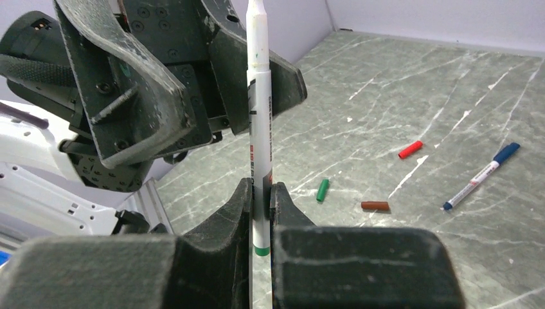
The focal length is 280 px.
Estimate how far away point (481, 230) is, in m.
0.355
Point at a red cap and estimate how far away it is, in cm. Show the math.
Position in the image: (409, 150)
Edges: (399, 157), (422, 142)
Apparent size = sqrt((422 - 399)^2 + (157 - 142)^2) = 27 px
True size: about 4.5 cm
Distance = focal length * true size / apparent size = 280 * 4.5 / 27 = 46.7 cm
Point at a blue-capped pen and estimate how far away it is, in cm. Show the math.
Position in the image: (509, 149)
Edges: (444, 209), (516, 143)
Apparent size = sqrt((516 - 444)^2 + (209 - 143)^2) = 98 px
True size: about 14.3 cm
Distance = focal length * true size / apparent size = 280 * 14.3 / 98 = 40.9 cm
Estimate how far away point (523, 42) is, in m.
0.510
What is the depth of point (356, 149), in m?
0.531
